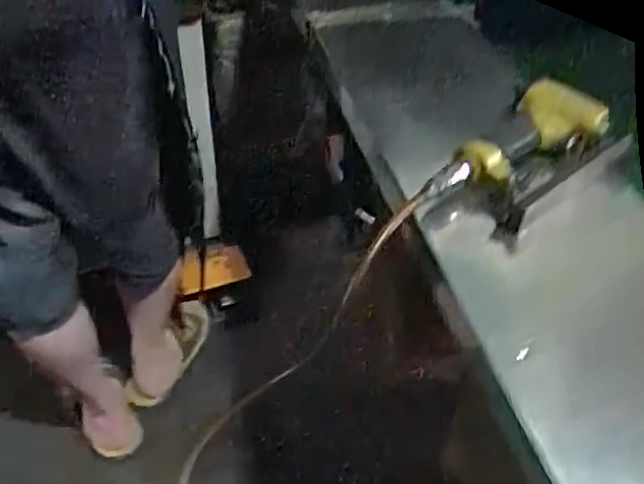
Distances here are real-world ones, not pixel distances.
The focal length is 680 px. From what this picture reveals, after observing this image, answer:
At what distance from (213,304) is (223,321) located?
0.155 ft

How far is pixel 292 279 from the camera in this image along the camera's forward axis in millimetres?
1384

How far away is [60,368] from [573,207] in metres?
0.863

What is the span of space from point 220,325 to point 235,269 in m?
0.143

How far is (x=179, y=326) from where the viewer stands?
134.2 cm

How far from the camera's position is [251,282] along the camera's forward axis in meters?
1.382

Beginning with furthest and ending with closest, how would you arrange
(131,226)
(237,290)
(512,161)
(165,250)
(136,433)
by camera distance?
(237,290)
(136,433)
(165,250)
(131,226)
(512,161)

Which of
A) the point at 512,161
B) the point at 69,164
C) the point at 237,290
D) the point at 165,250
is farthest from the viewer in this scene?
the point at 237,290

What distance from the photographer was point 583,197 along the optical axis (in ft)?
2.147

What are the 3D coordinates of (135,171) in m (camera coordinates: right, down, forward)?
(-0.240, -0.091, 0.869)

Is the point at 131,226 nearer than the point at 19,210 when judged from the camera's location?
No

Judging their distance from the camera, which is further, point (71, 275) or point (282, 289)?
point (282, 289)

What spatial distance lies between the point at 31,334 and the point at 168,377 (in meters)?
0.347

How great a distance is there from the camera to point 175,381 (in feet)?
4.426

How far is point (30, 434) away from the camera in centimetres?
117.4

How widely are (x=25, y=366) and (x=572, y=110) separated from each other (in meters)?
0.903

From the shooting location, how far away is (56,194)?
839 mm

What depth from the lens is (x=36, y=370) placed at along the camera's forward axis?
3.636 ft

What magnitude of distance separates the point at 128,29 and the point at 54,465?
874mm

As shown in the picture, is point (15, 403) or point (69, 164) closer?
point (69, 164)

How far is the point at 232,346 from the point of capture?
1.368 metres

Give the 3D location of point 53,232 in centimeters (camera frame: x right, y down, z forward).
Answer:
(-36.1, -1.3, 90.7)

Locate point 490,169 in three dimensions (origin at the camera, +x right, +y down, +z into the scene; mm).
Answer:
(160, -69, 643)
